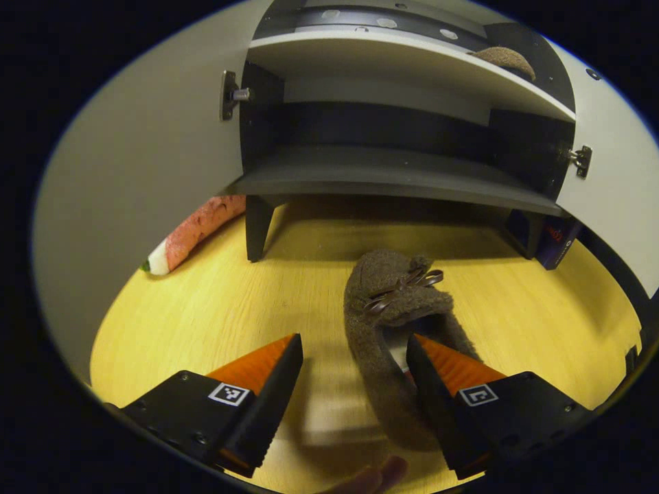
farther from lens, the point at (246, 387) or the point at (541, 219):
The point at (541, 219)
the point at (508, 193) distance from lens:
199 millimetres
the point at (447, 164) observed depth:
299 millimetres
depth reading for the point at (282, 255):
302 millimetres
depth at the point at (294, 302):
233 millimetres
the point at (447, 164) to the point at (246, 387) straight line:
396 millimetres
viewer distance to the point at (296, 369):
130 millimetres
